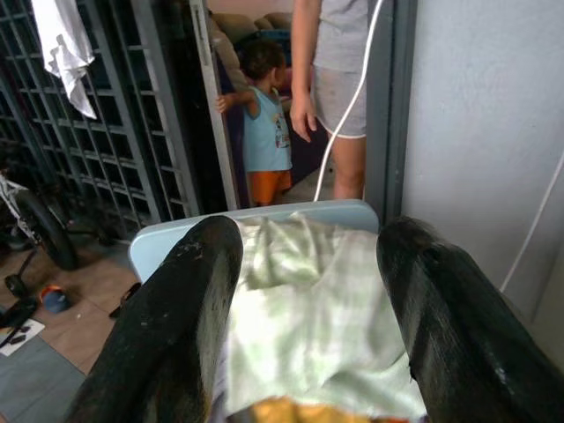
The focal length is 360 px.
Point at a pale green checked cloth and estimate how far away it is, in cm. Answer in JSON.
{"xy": [314, 338], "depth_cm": 28.7}
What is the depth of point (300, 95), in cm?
100.7
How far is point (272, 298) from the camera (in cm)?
30.7
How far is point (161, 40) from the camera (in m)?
1.081
